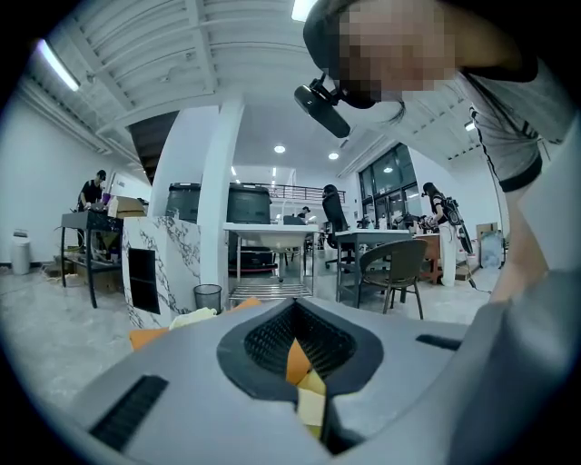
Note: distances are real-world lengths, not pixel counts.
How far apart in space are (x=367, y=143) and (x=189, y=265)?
697.2 cm

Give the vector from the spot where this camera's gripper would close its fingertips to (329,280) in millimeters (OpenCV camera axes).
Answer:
(425, 506, 1327)

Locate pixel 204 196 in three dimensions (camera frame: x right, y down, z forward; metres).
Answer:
(-0.789, -0.309, 1.126)

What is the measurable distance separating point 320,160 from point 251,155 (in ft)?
11.302

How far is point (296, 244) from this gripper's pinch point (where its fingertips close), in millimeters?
950

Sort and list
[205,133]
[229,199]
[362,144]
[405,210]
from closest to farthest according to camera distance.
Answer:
[229,199] < [205,133] < [405,210] < [362,144]

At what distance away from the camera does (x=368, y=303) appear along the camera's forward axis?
1241 mm

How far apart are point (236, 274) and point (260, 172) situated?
6.545 meters

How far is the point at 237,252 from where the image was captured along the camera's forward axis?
128.6 cm

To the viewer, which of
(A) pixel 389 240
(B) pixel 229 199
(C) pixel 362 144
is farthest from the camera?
(C) pixel 362 144

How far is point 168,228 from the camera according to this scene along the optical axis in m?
0.668

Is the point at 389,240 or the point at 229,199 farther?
the point at 229,199

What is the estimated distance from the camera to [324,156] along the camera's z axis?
20.387 feet

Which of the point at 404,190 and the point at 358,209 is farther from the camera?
the point at 358,209

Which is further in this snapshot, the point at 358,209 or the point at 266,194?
the point at 358,209

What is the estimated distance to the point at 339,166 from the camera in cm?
691.8

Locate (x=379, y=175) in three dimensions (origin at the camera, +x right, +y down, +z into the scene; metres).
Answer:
(4.188, -2.561, 5.528)

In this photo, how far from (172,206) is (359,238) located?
2.006m

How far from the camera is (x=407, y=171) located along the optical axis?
159.23 inches

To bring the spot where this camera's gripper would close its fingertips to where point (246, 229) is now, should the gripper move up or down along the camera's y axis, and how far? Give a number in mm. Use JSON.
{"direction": "up", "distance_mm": 58}

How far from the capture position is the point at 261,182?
6.966 meters

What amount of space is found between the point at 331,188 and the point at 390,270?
1.285m

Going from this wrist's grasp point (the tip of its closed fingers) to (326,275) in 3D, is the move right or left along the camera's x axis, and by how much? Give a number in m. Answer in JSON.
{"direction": "right", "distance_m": 0.397}

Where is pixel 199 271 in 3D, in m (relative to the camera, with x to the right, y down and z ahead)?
(-0.801, 0.364, 1.049)

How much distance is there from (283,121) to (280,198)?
12.113ft

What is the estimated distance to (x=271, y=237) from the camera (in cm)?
100.6

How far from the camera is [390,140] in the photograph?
4.068 metres
